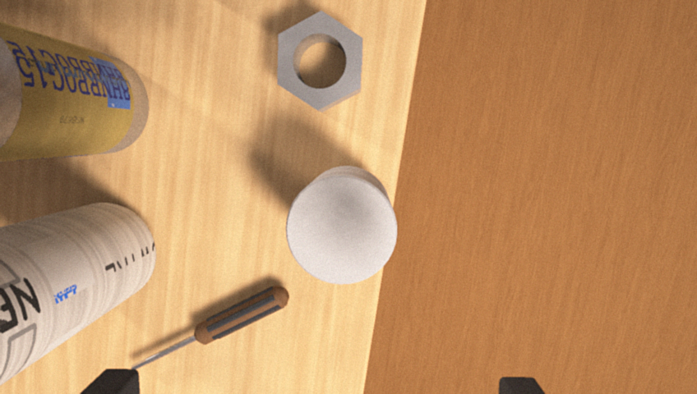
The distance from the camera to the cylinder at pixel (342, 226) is 180 mm.
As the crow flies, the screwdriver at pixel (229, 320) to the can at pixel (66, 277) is 84 mm.
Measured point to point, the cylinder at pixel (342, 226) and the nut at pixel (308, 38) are 91 mm apart.
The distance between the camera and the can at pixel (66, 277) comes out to 168 mm.
